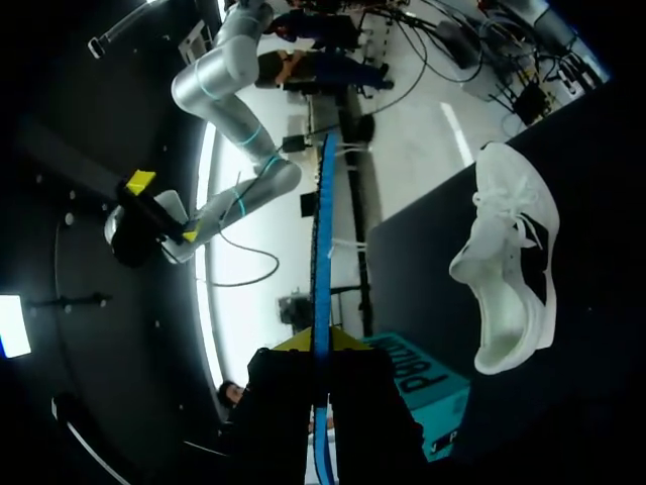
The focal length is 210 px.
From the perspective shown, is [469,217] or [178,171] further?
[178,171]

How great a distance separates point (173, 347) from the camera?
95.83 inches

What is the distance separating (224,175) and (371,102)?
2.60m

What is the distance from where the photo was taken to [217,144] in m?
3.25

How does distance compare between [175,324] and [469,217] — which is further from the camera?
[175,324]

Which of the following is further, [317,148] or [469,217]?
[317,148]

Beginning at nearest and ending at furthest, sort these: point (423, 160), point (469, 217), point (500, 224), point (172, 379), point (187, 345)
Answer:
point (500, 224) < point (469, 217) < point (423, 160) < point (172, 379) < point (187, 345)

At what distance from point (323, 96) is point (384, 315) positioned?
4369 mm

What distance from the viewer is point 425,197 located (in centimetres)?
45.7

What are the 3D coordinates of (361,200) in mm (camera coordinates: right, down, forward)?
(639, -763, 3359)

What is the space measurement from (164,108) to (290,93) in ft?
8.32

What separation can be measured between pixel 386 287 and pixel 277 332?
2680mm

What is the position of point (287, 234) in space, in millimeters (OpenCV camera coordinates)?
(-526, -191, 3154)

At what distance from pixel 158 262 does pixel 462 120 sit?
3.82 metres

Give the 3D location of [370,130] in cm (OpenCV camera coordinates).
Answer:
(67.4, -162.3, 259.6)

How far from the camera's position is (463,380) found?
0.962ft

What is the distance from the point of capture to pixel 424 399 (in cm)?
27.9

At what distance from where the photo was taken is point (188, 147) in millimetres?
2888

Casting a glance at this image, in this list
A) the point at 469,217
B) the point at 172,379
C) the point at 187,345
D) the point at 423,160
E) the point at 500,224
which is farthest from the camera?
the point at 187,345

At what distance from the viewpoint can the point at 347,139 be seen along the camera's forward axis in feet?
11.45

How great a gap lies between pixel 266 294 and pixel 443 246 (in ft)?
9.61

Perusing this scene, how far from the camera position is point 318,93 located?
242.4cm

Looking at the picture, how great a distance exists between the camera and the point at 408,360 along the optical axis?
44.5 cm
